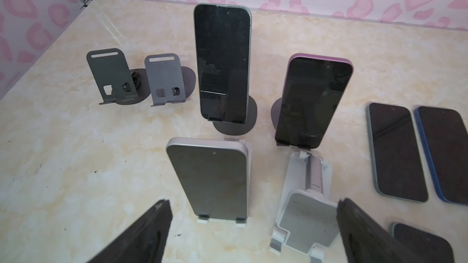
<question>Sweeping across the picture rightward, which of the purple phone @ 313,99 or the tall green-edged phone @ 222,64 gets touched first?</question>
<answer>the tall green-edged phone</answer>
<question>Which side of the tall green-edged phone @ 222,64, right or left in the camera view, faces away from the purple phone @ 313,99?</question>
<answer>left</answer>
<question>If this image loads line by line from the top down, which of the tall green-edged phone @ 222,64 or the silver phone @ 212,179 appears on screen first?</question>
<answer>the tall green-edged phone</answer>
